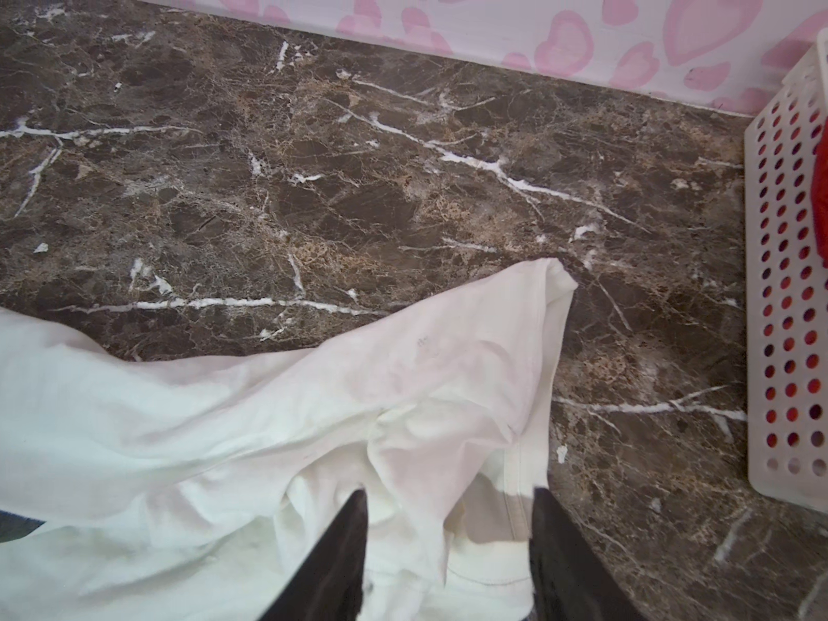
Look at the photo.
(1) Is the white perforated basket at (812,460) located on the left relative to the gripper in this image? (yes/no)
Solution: no
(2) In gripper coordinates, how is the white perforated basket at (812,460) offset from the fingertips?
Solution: 20.8 centimetres right, 7.2 centimetres down, 8.2 centimetres forward
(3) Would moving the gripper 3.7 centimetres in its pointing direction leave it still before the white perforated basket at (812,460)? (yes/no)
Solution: yes
